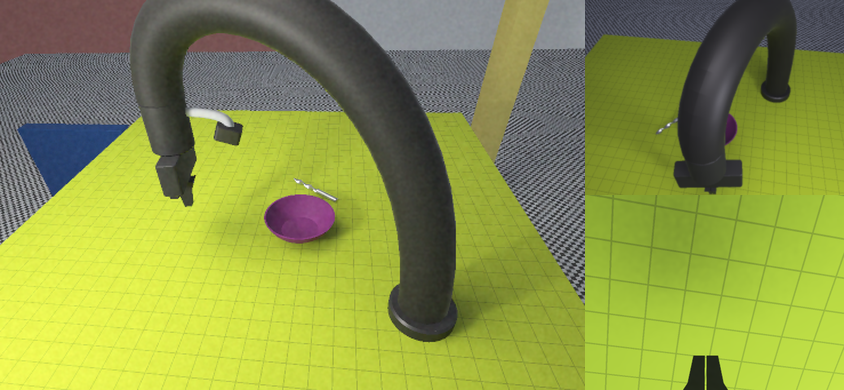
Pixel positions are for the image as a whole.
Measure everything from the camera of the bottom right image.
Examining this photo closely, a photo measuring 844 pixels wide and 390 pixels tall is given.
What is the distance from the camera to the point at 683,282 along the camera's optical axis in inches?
7.65

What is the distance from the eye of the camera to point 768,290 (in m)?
0.202

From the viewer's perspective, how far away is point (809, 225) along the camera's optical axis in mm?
188

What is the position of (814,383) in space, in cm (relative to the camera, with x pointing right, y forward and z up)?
(9.3, 23.5, -8.5)

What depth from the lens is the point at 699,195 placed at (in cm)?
17.5

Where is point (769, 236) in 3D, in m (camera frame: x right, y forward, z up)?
(0.041, 0.188, 0.041)

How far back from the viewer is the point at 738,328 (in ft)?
0.691

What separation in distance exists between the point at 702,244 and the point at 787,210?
0.066 m

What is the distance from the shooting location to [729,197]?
0.177 m

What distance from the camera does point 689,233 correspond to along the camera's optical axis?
18.3 cm

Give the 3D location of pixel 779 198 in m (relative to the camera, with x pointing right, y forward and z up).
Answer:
(0.046, 0.180, 0.066)

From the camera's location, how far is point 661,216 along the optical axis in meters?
0.178

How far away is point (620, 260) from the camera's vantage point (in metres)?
0.185
